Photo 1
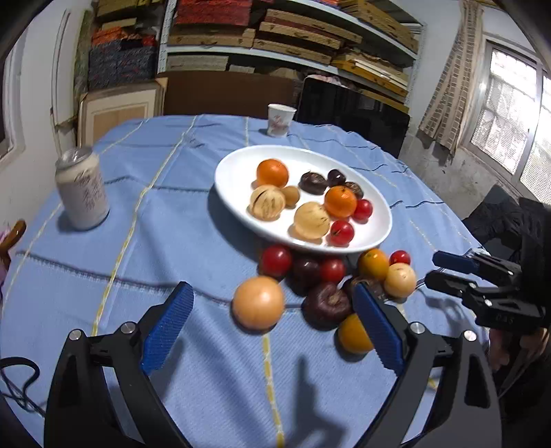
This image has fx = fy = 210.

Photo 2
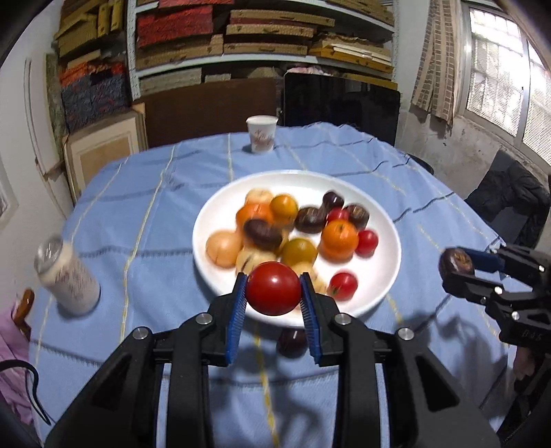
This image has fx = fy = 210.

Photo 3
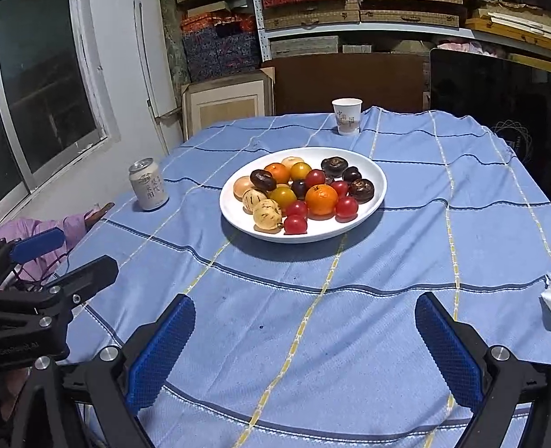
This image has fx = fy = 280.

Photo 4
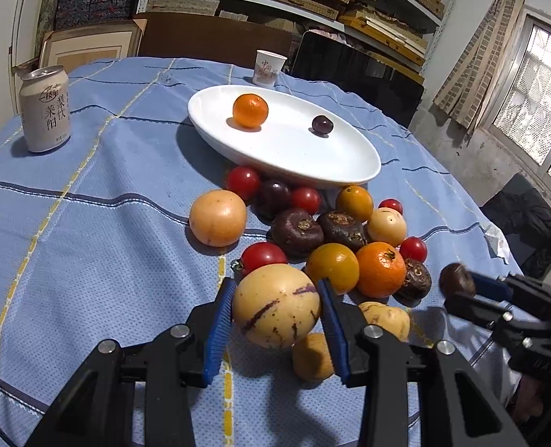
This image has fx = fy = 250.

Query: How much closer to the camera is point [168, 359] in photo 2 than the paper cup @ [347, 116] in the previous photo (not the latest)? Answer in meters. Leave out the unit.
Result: 0.535
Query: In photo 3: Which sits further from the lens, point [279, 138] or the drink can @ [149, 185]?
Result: point [279, 138]
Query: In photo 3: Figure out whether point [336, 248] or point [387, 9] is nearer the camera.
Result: point [336, 248]
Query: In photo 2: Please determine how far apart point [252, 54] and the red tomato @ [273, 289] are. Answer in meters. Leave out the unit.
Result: 1.376
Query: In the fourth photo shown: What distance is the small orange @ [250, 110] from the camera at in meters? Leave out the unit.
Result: 0.282
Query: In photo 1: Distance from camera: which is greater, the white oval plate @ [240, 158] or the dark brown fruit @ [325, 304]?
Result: white oval plate
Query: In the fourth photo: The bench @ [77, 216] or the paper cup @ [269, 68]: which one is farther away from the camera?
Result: paper cup
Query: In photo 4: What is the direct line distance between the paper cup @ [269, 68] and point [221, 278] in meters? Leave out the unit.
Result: 0.507
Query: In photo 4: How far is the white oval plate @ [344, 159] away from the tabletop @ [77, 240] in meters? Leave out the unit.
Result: 0.323
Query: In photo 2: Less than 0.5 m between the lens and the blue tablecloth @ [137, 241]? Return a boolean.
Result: true
